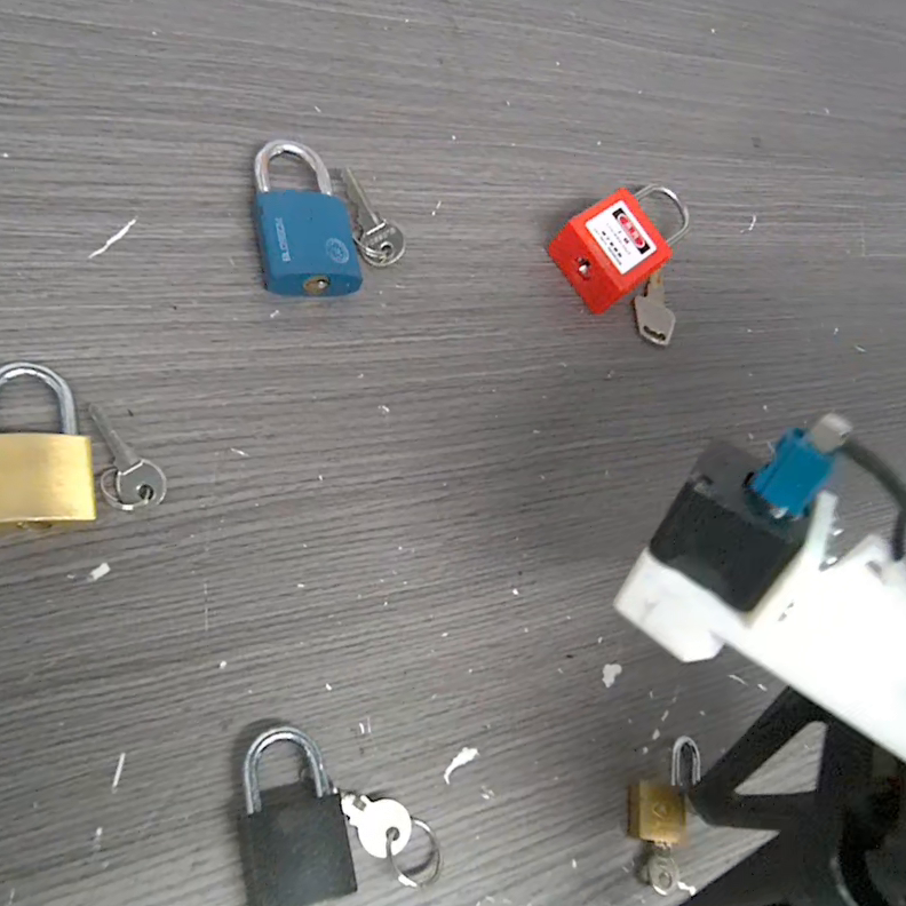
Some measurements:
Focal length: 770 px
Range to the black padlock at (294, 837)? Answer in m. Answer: roughly 0.230 metres
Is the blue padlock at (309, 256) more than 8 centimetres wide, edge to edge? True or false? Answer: false
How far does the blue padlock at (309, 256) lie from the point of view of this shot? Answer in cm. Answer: roughly 29.1 centimetres
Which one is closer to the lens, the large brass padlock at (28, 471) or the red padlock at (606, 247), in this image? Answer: the large brass padlock
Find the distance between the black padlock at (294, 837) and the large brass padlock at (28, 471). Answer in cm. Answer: roughly 13.2 centimetres
